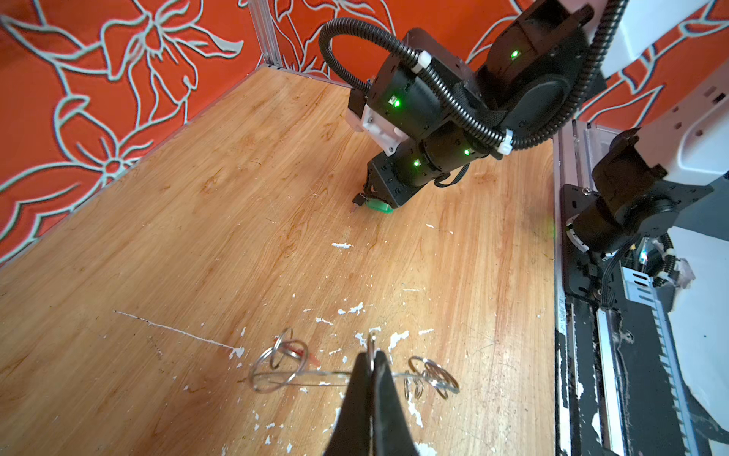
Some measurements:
the spot at pixel (x=514, y=51) to the spot at pixel (x=445, y=376) straight line (cm): 30.5
further back: the spot at pixel (x=187, y=271) or the spot at pixel (x=242, y=24): spot at pixel (x=242, y=24)
the spot at pixel (x=445, y=376) camera distance (cm): 28.9
the spot at pixel (x=514, y=51) z-depth (cm): 20.4
